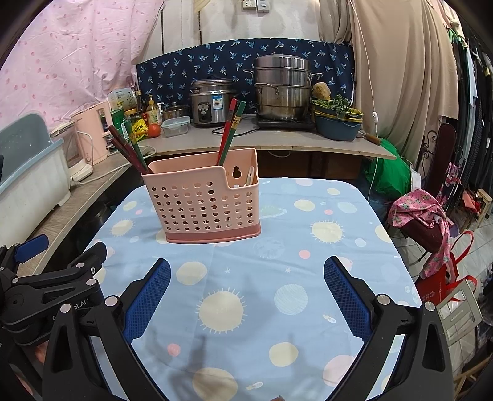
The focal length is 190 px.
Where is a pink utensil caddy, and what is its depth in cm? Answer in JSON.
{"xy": [199, 206], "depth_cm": 30.2}
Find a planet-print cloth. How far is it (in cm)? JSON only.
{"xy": [247, 322], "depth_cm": 22.1}
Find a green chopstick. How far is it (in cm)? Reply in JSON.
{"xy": [242, 105], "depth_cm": 21.6}
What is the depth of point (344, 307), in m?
0.080
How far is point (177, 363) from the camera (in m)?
0.169
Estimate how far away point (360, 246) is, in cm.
30.6
